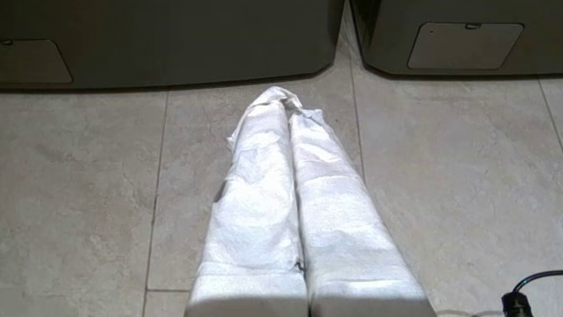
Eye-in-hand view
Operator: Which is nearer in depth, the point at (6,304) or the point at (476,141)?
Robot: point at (6,304)
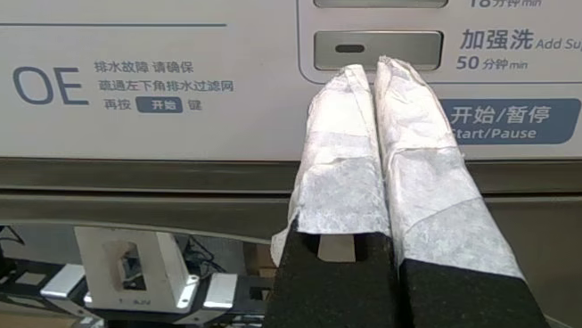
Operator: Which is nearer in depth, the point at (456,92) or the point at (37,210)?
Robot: point at (456,92)
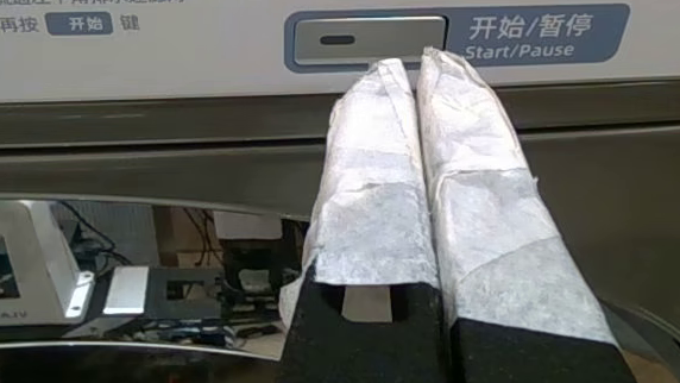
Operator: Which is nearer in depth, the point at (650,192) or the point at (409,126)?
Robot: point at (409,126)
